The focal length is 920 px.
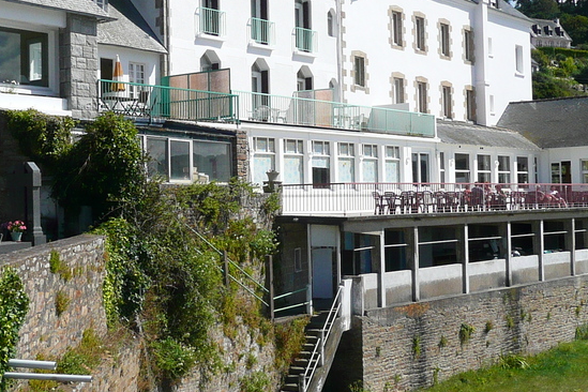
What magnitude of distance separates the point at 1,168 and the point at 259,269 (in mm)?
5629

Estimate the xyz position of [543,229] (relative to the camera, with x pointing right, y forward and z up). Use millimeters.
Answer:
(7201, 26789, -957)

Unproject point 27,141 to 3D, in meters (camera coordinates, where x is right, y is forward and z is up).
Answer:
(-5.20, 17.65, 1.06)

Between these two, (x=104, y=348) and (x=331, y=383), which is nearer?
(x=104, y=348)

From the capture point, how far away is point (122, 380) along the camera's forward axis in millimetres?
13321

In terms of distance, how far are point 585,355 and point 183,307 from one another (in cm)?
1366

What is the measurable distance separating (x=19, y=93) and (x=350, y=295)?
338 inches

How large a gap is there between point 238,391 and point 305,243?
152 inches

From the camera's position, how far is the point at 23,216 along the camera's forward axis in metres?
17.8

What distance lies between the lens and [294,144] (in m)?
24.6

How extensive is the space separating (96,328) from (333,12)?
19.7m

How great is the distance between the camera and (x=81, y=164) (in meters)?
17.3

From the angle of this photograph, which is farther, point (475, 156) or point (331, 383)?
point (475, 156)

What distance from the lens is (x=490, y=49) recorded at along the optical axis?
39108 millimetres

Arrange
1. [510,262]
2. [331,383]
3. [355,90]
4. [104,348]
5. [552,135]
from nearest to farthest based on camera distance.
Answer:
[104,348] < [331,383] < [510,262] < [355,90] < [552,135]

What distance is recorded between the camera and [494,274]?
973 inches

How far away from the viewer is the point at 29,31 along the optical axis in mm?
20751

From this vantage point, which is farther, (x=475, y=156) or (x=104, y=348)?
(x=475, y=156)

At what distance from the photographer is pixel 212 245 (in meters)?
17.7

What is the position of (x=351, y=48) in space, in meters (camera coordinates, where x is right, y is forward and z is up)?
(2.00, 31.51, 5.10)

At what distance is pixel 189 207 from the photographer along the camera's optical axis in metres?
17.4

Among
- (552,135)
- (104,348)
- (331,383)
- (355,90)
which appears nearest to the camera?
(104,348)

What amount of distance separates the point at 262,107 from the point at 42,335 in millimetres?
14390
